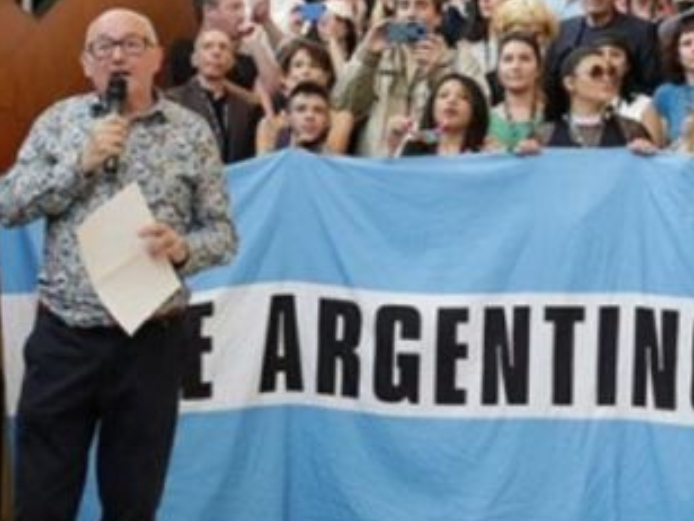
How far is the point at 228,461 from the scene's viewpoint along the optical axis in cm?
673

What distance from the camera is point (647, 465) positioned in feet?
21.6

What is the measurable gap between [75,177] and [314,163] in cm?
239

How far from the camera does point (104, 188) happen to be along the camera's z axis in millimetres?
4714

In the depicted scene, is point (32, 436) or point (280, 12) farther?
point (280, 12)

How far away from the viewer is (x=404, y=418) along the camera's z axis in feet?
22.1

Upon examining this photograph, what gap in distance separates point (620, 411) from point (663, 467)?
241mm

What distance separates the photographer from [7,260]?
681cm

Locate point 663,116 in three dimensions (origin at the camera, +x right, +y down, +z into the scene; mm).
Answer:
(1356, -619, 8116)

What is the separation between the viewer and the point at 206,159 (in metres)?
4.85

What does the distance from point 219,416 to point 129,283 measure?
7.41ft

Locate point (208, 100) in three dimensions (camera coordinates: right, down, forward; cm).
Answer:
(-58, -67, 781)

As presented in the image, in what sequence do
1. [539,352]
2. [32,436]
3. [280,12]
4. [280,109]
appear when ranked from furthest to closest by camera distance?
[280,12] > [280,109] > [539,352] > [32,436]

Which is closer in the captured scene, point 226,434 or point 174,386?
point 174,386

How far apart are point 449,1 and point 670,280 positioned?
4321 mm

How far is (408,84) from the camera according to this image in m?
8.61

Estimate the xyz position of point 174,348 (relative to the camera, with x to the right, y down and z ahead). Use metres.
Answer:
(-0.43, 0.22, 4.71)

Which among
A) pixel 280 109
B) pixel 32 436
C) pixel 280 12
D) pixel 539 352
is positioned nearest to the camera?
pixel 32 436

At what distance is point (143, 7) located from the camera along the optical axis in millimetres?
9297

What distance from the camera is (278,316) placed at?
22.3ft

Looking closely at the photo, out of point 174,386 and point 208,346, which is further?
point 208,346

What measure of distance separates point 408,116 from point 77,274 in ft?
13.0

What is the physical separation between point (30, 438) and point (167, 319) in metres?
0.44
